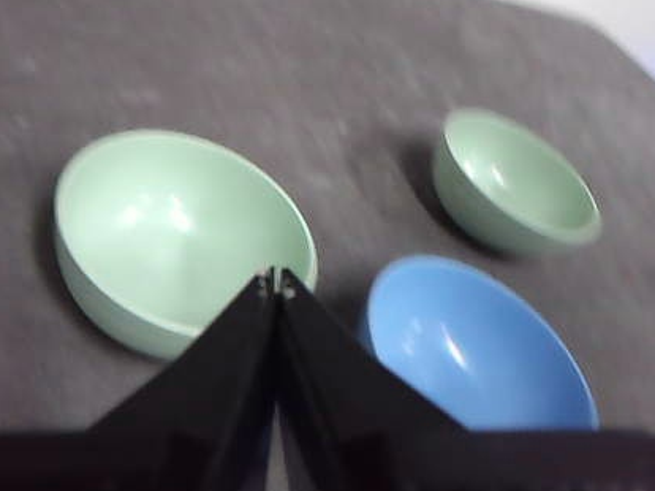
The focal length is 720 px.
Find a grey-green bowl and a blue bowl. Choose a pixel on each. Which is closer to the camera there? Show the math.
Grey-green bowl: pixel (514, 182), depth ~ 61.1 cm
Blue bowl: pixel (478, 344), depth ~ 43.3 cm
Depths: 43.3 < 61.1
Closer to the camera: blue bowl
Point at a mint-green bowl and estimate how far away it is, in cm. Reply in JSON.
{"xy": [184, 238], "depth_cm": 41.9}
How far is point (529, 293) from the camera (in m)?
0.541
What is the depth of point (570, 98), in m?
0.877
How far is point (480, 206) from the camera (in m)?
0.521
